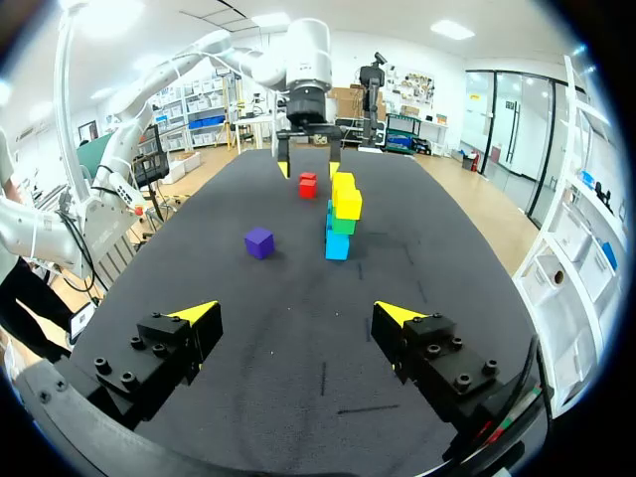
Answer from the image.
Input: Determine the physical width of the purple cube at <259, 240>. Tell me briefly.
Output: I'd put it at 4.3 centimetres.
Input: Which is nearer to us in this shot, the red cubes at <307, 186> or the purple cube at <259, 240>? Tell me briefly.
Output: Closer: the purple cube
